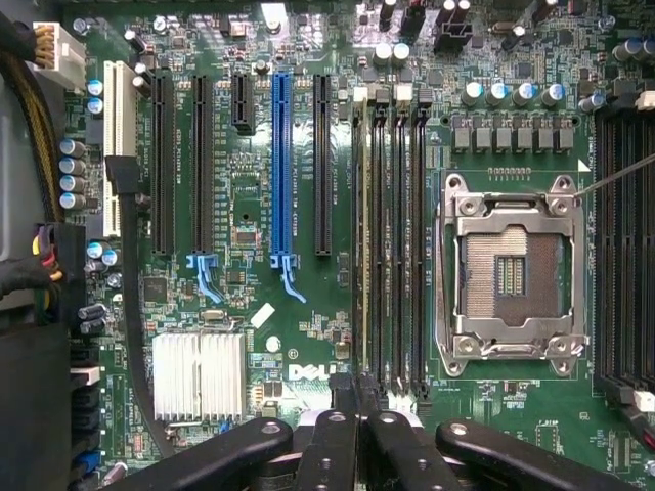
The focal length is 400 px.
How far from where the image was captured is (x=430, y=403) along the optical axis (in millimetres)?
190

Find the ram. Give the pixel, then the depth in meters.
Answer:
(360, 235), 0.208 meters

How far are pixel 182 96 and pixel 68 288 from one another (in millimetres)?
113

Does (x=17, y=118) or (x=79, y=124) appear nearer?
(x=17, y=118)

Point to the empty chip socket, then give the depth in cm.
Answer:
(511, 270), 20.7 cm

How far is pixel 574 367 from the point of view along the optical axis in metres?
0.208

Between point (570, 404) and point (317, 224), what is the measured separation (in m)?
0.162

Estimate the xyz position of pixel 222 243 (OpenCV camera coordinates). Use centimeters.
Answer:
(-5.4, -0.3, 21.1)

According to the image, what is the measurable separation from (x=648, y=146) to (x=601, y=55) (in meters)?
0.053

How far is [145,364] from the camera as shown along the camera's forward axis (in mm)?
212

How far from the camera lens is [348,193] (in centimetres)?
21.0

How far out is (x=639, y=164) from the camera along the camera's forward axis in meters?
0.169

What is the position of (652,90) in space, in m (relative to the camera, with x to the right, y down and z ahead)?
(0.167, -0.082, 0.204)

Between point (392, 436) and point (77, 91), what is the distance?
0.222 meters

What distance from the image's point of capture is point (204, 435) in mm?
210

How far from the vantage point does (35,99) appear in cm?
19.0

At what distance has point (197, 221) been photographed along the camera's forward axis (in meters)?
0.203
